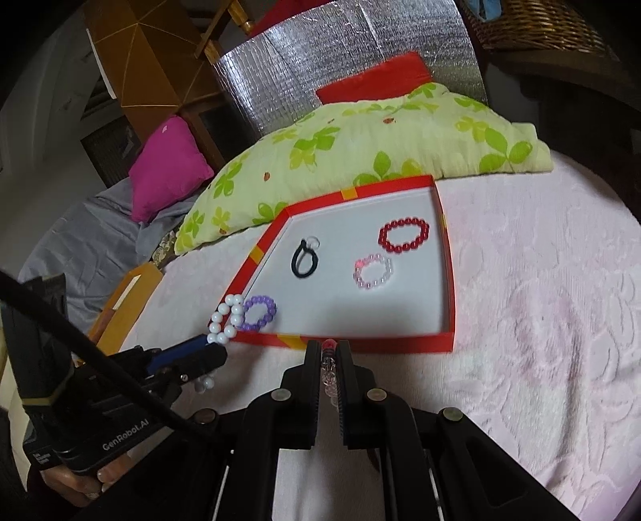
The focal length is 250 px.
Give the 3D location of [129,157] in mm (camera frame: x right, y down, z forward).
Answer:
(-1073, -686, 901)

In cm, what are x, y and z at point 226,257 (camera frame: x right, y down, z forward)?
(-19.5, -5.0, 46.3)

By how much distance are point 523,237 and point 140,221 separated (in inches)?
41.17

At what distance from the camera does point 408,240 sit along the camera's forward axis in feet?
0.907

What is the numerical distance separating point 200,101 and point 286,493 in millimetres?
1204

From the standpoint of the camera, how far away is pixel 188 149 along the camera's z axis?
2.309ft

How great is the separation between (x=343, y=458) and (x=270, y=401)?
0.121m

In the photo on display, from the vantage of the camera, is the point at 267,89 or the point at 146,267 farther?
the point at 267,89

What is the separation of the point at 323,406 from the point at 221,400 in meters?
0.122

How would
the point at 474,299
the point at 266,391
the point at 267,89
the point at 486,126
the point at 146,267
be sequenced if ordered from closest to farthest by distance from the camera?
the point at 474,299, the point at 266,391, the point at 486,126, the point at 146,267, the point at 267,89

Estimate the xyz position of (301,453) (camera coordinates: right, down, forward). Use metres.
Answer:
(-0.019, 0.137, 0.162)

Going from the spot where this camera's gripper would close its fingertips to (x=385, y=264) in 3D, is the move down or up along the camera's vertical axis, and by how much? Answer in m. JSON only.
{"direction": "up", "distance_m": 0.056}

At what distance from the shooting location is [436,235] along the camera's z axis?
0.263 m

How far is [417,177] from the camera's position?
1.067 ft

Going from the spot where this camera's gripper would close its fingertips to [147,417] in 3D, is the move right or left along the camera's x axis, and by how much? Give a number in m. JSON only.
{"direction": "left", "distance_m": 0.089}

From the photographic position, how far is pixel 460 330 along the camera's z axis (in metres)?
0.183

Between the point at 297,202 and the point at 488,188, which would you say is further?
the point at 297,202

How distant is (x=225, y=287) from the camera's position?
0.383 m

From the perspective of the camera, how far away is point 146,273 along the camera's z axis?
54.3cm

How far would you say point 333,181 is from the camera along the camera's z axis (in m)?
0.399

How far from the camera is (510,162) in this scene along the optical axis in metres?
0.277

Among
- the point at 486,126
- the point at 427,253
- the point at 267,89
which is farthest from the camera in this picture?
the point at 267,89

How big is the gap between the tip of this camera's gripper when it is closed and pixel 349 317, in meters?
0.110

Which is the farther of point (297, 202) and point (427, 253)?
point (297, 202)

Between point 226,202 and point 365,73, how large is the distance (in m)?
0.668

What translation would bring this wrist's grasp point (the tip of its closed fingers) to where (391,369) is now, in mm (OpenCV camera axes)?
(53, 34, 56)

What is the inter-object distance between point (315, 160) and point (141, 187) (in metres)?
0.765
